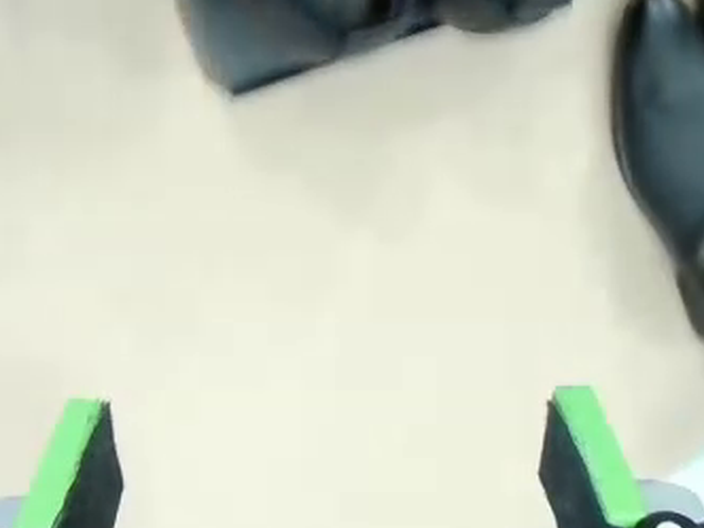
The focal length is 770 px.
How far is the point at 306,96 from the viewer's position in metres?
0.440

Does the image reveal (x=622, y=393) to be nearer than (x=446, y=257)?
No

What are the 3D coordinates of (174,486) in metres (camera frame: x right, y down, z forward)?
(-0.111, 0.142, 0.465)

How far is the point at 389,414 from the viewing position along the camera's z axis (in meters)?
0.489

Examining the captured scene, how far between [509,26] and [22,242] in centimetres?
29.2

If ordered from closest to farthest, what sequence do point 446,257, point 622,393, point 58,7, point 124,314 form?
1. point 58,7
2. point 124,314
3. point 446,257
4. point 622,393

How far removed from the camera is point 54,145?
41.1 centimetres

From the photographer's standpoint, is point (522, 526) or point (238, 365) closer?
point (238, 365)

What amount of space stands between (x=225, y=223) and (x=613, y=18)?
288 mm

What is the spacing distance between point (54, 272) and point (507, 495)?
0.338 meters

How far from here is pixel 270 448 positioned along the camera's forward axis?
475 mm

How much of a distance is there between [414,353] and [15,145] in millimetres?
273

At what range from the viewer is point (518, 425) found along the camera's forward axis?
1.682 feet

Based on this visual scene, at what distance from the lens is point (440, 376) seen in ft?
1.615

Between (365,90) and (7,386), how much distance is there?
0.922 feet

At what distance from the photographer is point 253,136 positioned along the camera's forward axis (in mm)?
437

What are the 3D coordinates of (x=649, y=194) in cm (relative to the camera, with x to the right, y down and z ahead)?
(19.7, -4.4, 48.1)

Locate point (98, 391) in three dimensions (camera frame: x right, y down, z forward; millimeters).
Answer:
(-152, 78, 443)

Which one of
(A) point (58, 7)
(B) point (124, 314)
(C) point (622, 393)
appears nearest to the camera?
(A) point (58, 7)

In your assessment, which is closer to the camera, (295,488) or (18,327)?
(18,327)

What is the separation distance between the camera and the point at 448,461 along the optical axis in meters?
0.505

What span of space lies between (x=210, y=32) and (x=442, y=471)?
32.0cm

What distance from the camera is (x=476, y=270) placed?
0.485 m
